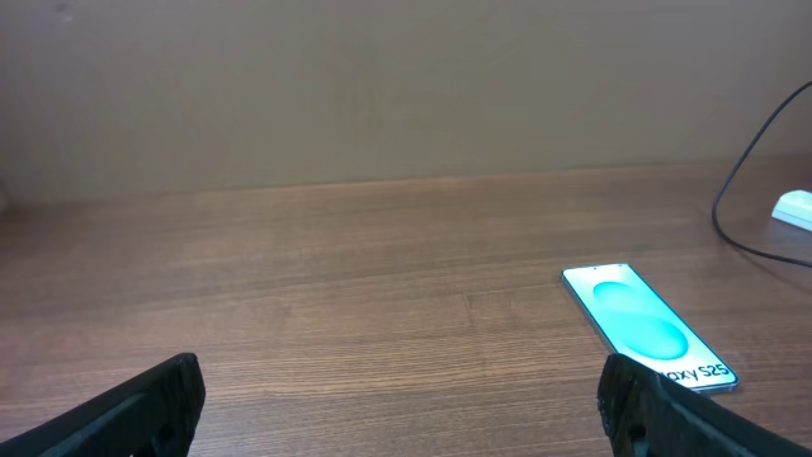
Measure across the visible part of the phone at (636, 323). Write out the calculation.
Physical size ~ 14.0 cm
Edges: (581, 267), (701, 390)
Size in pixels = sqrt((701 - 581)**2 + (390 - 267)**2) = 172 px
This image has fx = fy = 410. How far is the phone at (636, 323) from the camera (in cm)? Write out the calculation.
Distance from the camera = focal length * physical size / size in pixels = 410 * 14.0 / 172 = 33.4 cm
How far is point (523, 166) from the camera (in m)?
0.629
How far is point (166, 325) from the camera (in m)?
0.363
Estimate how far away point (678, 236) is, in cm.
45.4
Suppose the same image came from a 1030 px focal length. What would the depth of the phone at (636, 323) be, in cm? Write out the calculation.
Distance from the camera = focal length * physical size / size in pixels = 1030 * 14.0 / 172 = 83.8 cm
